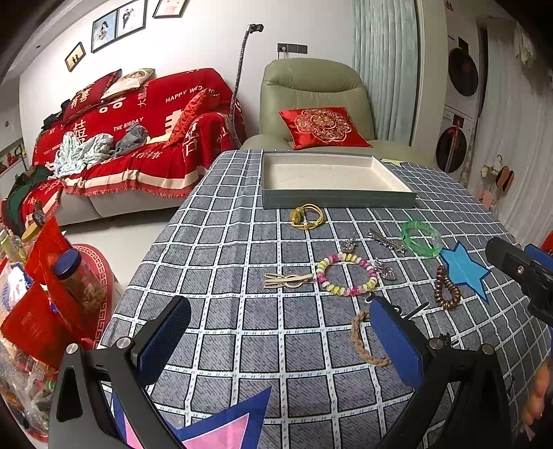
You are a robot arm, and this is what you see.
Question: How far apart are the beige clip at x=289, y=280 and the silver clip at x=386, y=241 in real space, point to point? I need it in cm.
Answer: about 15.5 cm

Question: How much farther into the scene does the green armchair at x=311, y=104 lie than the empty grey tray at x=337, y=199? I need it in cm.
Answer: about 82.3 cm

Question: What is the distance between the camera and the red-covered sofa at x=129, y=163? I need it in cm.
Answer: about 92.3 cm

Question: Estimate how far from the lens the beige clip at x=289, y=280 is. I need it in cm.
Answer: about 22.9 cm

Question: How much extra distance from the camera does pixel x=149, y=213 have compared with pixel x=327, y=118? I need it in cm.
Answer: about 30.4 cm

Question: which is deeper the silver clip at x=386, y=241 or pixel x=375, y=201
Answer: pixel x=375, y=201

Question: camera to pixel x=167, y=391 longer than camera to pixel x=153, y=109?
Answer: no

